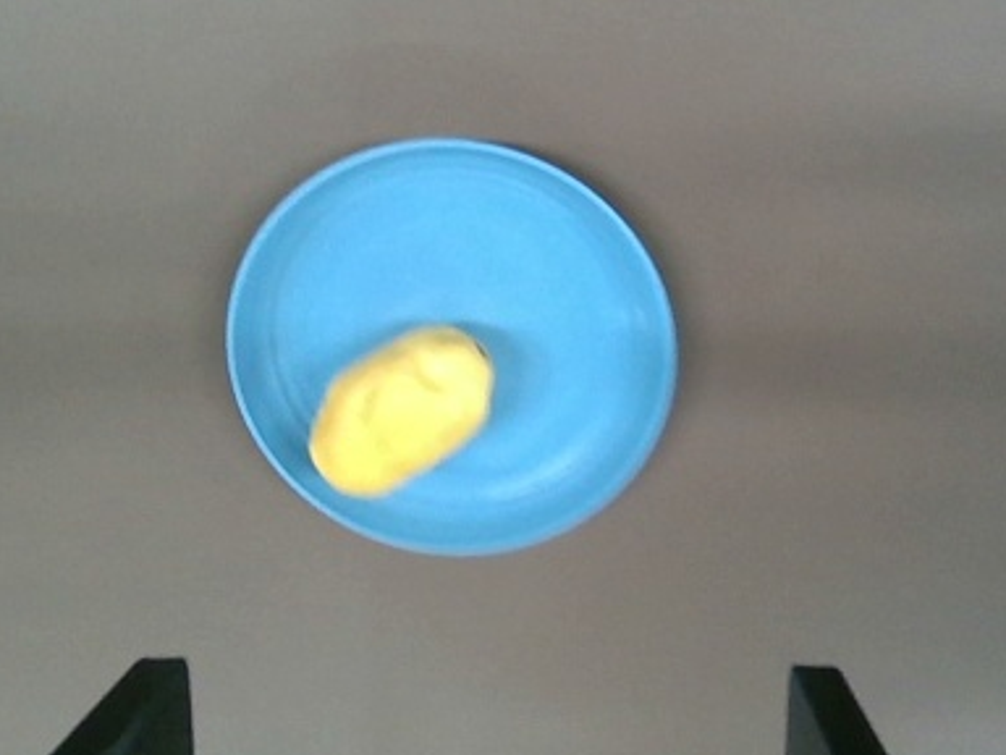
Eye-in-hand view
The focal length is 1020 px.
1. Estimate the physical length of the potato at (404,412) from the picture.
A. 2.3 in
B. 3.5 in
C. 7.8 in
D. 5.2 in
B.
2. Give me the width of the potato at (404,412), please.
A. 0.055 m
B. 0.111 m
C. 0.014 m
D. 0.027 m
A.
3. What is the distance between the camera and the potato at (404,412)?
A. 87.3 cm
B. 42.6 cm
B.
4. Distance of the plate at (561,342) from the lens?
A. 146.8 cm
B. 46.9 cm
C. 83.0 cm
B.
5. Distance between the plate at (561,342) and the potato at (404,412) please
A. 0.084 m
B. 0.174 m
A.
